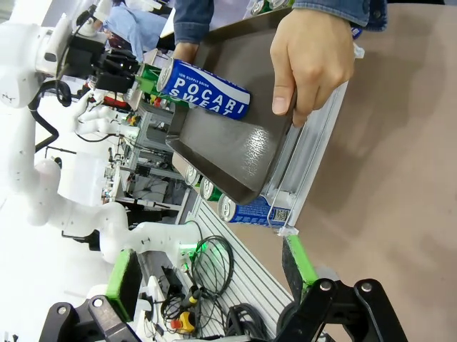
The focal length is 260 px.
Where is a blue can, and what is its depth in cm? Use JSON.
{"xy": [183, 81], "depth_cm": 31.3}
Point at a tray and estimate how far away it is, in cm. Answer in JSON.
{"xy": [235, 153], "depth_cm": 39.9}
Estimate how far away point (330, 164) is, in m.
0.435
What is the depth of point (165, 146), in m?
2.706
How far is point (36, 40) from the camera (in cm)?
30.3
